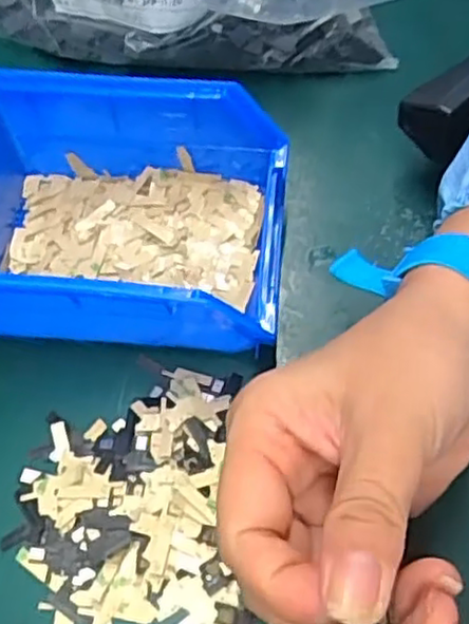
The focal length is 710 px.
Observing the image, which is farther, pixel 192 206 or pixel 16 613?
pixel 192 206

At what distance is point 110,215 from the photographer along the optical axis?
343 millimetres

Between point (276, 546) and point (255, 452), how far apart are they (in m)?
0.03

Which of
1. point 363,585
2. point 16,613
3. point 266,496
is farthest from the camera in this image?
point 16,613

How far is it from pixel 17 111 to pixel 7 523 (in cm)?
17.7

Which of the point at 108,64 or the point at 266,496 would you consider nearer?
the point at 266,496

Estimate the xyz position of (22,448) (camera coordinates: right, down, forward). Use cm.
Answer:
(-8.9, 5.7, 31.1)

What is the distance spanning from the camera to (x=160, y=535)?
0.934ft

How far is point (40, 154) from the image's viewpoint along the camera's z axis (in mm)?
352

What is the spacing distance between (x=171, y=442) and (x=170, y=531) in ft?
0.11

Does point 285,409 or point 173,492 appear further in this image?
point 173,492

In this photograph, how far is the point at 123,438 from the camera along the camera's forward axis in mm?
307

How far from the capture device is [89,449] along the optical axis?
12.16 inches

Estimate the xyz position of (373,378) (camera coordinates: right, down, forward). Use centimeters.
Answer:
(3.9, 1.8, 19.9)

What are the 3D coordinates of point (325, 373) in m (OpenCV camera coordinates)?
(0.027, 0.018, 0.209)

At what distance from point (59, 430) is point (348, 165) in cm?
19.6

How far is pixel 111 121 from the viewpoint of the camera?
1.065ft

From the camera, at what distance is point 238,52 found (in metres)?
0.38

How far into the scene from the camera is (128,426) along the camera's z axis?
309 mm

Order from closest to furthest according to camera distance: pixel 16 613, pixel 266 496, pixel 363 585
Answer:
pixel 363 585, pixel 266 496, pixel 16 613

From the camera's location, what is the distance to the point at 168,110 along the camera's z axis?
1.037ft

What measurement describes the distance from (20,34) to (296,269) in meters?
0.22

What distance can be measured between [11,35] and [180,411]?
0.26m
